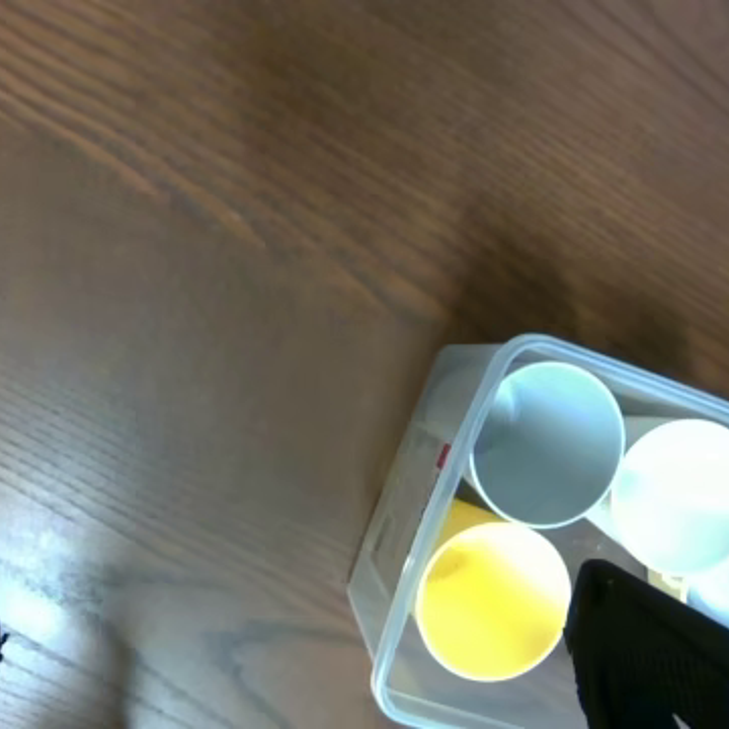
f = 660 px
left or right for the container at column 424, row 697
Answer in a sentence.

Relative to my fingers, the container at column 424, row 697 is on my right.

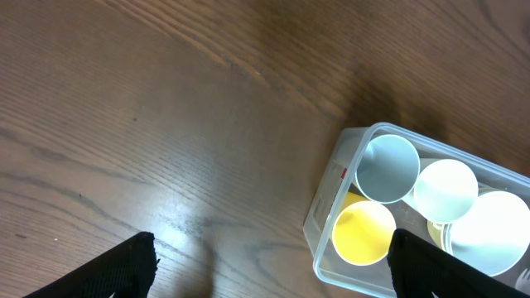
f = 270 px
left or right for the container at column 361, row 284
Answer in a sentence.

Relative to my fingers, the container at column 361, row 284 is on my right.

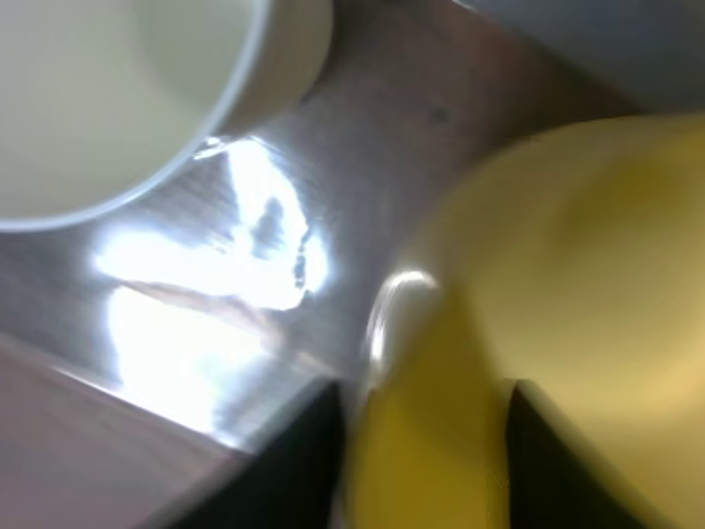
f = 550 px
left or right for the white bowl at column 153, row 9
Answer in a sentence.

Relative to my fingers, the white bowl at column 153, row 9 is on my left.

